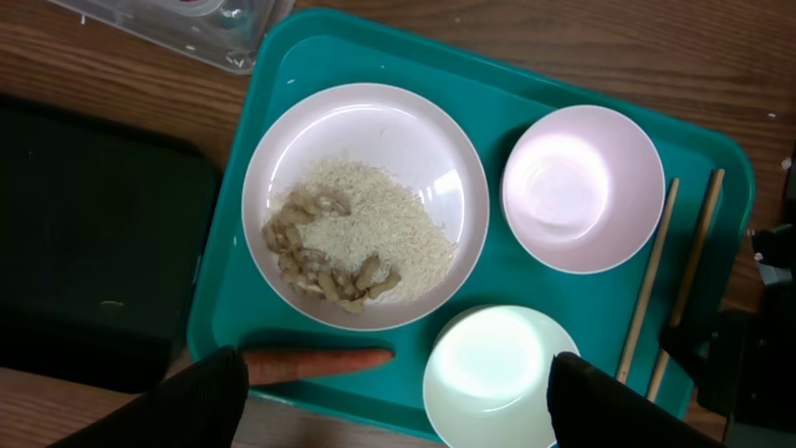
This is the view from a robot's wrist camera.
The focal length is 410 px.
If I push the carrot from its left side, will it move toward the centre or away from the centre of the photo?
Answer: toward the centre
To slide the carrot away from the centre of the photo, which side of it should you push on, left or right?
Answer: right
